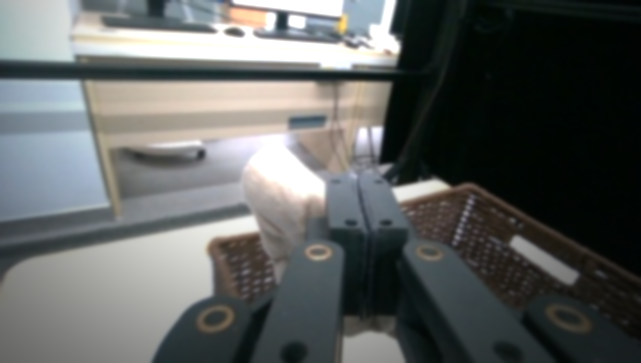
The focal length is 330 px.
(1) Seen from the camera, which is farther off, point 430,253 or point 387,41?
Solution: Point 387,41.
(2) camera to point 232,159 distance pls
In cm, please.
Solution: 205 cm.
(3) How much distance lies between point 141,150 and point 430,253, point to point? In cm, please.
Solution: 206 cm.
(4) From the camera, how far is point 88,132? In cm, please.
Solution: 123 cm.
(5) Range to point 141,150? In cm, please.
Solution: 184 cm.
